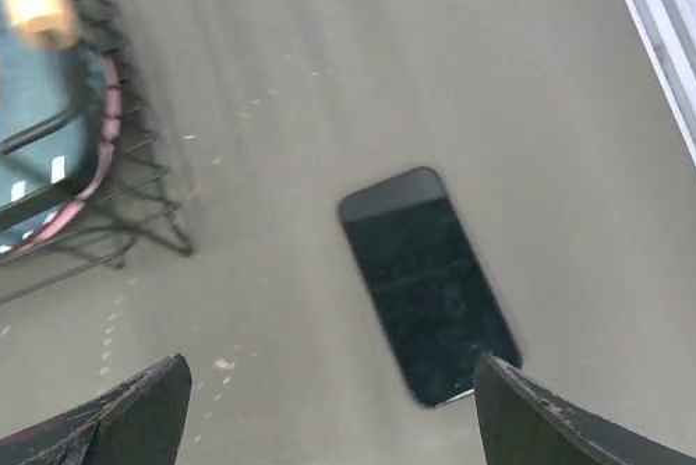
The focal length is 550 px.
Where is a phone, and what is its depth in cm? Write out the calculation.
Location: (437, 309)
Opposite edges: (376, 308), (478, 263)
Size in pixels = √((478 − 376)² + (308 − 263)²) = 111 px
True size ≈ 7.0 cm
Distance from the camera = focal length × true size / size in pixels = 550 × 7.0 / 111 = 34.7 cm
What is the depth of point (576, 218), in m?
0.347
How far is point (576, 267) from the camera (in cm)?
34.2
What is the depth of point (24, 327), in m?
0.377
